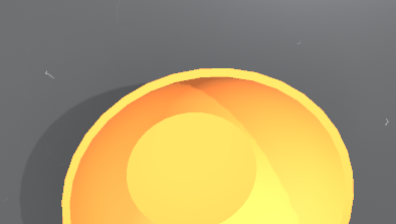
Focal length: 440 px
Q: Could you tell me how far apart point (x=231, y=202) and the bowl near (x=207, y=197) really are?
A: ~1 cm
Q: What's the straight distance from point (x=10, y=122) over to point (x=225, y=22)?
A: ~10 cm
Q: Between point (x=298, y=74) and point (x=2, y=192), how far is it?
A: ~14 cm
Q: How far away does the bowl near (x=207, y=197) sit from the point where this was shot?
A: ~21 cm
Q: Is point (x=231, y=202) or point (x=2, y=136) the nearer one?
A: point (x=2, y=136)
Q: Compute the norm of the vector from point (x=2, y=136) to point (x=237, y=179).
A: ~11 cm
